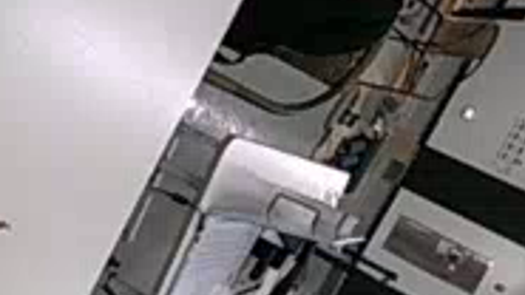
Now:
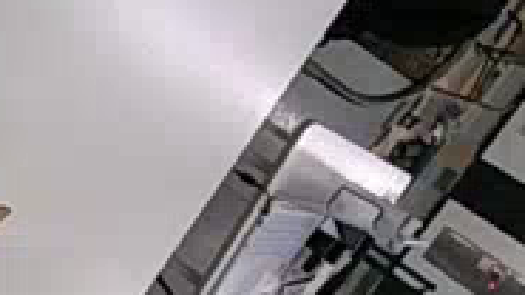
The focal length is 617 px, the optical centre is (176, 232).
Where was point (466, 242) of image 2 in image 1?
[422, 228]
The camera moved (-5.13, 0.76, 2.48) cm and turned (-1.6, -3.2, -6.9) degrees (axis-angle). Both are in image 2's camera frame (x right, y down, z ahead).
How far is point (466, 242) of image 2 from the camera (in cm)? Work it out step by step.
In image 1: (422, 228)
Lens distortion: small
Corrected for the turn = (422, 228) rotated by (1.6, 3.2, 6.9) degrees = (462, 243)
Shift in x = 462 − 466 = -4 px, too small to triangulate
Depth by eye ≈ 789.1 cm
